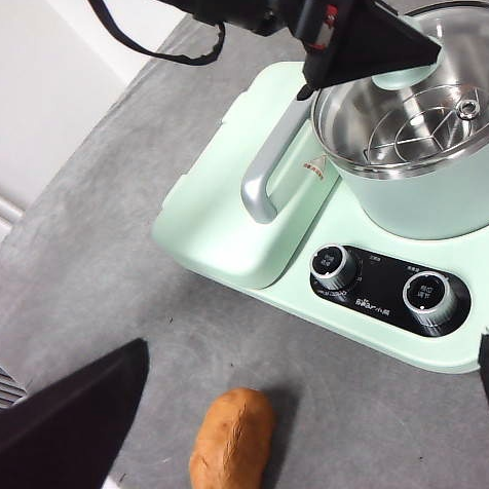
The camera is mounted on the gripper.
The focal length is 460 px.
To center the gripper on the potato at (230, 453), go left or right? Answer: With respect to the fingers, the potato at (230, 453) is located on the left.
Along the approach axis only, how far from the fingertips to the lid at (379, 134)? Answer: The gripper's remaining advance to be level with the lid at (379, 134) is 262 millimeters.
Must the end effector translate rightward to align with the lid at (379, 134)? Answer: yes
